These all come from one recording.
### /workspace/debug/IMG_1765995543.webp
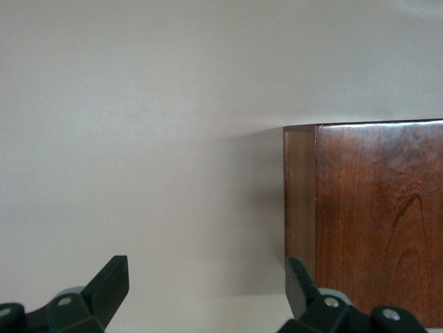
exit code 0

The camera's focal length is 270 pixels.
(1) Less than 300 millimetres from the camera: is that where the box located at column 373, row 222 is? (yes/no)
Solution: No
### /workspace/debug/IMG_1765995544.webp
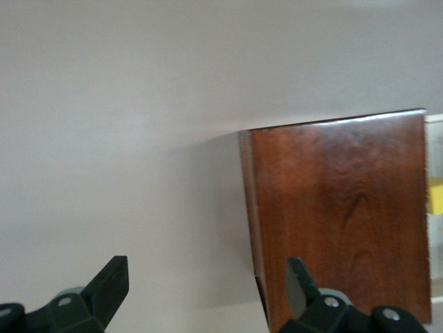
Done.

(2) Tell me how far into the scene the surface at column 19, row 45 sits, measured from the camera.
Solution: 571 millimetres
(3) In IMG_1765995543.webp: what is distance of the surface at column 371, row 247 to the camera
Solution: 426 millimetres
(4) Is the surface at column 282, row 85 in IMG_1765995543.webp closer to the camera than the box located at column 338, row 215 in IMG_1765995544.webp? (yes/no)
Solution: No
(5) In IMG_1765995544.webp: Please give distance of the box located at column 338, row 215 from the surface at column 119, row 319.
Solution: 577 millimetres
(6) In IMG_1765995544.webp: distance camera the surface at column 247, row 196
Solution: 564 millimetres
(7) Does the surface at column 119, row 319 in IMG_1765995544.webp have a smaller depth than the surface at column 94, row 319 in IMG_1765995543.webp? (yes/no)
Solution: No
